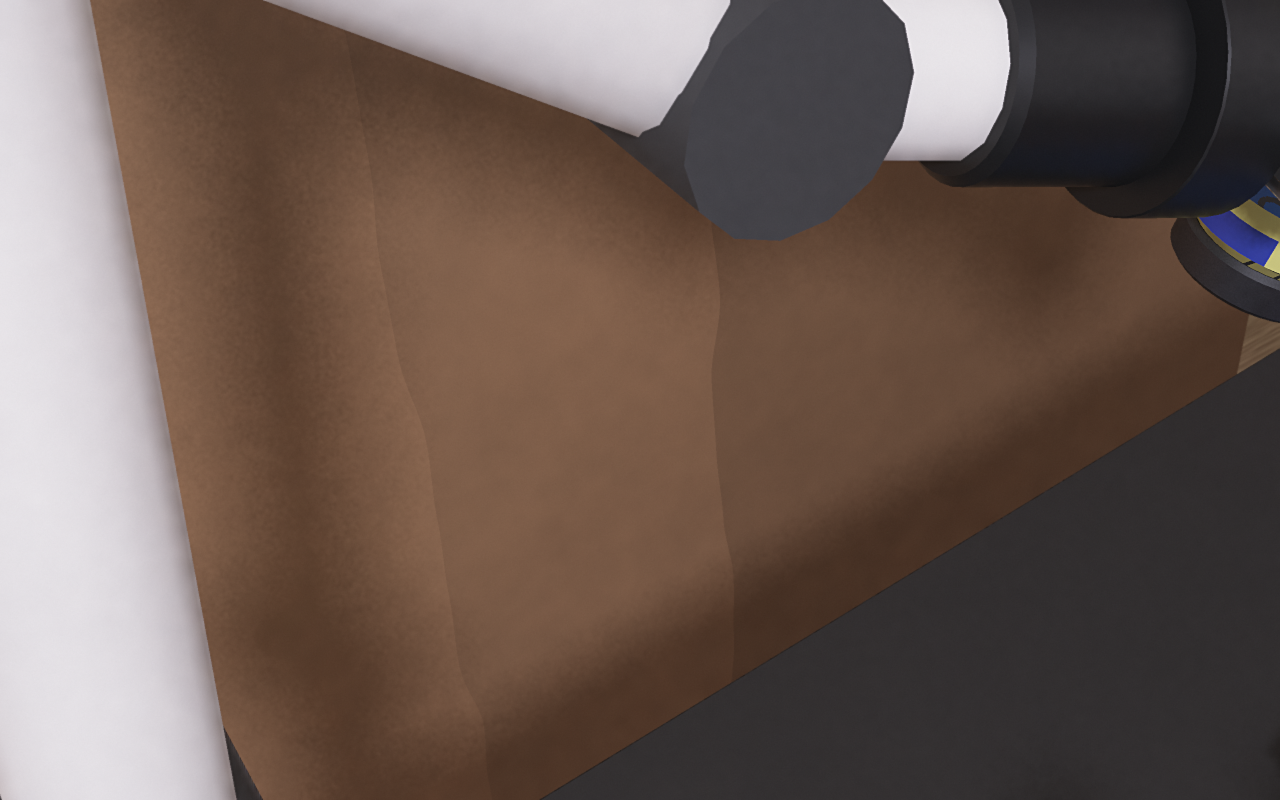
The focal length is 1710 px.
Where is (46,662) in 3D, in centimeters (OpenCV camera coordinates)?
(-11.9, 5.3, 34.2)

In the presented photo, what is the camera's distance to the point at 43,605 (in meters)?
0.333

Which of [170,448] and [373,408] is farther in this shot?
[373,408]

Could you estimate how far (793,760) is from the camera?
2.075 feet

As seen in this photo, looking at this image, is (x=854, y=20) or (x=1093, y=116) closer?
(x=854, y=20)

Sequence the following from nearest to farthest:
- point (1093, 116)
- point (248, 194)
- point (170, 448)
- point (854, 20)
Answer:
1. point (170, 448)
2. point (854, 20)
3. point (1093, 116)
4. point (248, 194)

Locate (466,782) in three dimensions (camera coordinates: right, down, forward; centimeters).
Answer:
(-10.4, 23.0, 102.5)

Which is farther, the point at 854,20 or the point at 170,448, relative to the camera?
the point at 854,20

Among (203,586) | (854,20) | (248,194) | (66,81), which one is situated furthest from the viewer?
(203,586)

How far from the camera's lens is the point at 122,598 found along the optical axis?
34.1 cm

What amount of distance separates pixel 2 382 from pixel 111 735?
93 millimetres

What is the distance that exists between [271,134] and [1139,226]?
0.655 meters

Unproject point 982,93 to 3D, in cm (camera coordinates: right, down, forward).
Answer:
(8.7, -7.8, 43.5)

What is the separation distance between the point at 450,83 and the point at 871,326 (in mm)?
366

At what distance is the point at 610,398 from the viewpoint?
0.927m

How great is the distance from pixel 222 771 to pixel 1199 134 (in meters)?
0.298

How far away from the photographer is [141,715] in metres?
0.360

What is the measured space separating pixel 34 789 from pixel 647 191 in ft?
1.798

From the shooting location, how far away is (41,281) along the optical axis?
0.294 m

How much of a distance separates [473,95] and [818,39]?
1.300 feet

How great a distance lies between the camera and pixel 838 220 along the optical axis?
96.3 centimetres

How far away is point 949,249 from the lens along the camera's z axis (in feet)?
3.407

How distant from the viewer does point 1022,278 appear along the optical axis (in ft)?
3.609
